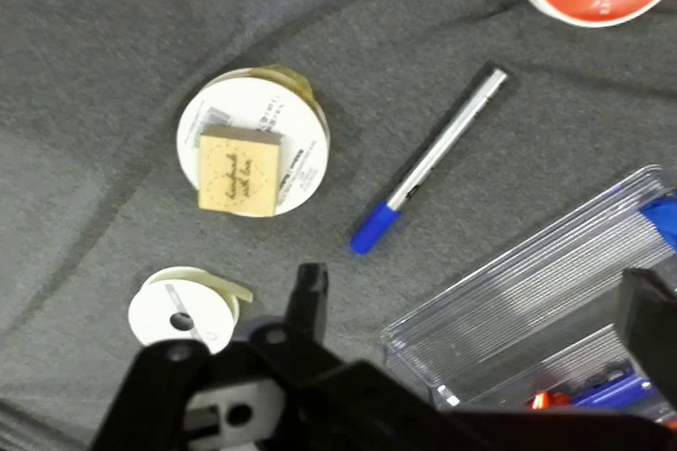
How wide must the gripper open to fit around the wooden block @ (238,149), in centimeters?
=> 5.0cm
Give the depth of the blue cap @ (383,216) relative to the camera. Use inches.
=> 15.9in
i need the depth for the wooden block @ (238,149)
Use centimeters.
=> 34.0cm
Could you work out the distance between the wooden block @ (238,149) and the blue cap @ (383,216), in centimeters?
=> 11.8cm
